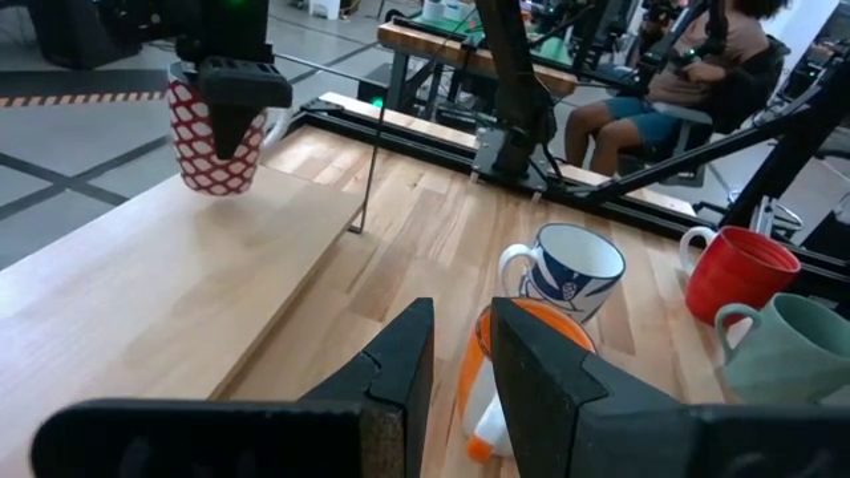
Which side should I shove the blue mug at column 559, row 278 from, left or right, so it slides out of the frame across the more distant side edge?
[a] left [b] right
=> [b] right
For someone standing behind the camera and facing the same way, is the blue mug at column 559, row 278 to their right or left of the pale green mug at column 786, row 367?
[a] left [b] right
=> [a] left
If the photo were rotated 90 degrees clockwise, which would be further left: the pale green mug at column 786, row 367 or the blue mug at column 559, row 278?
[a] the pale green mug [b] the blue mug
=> [a] the pale green mug
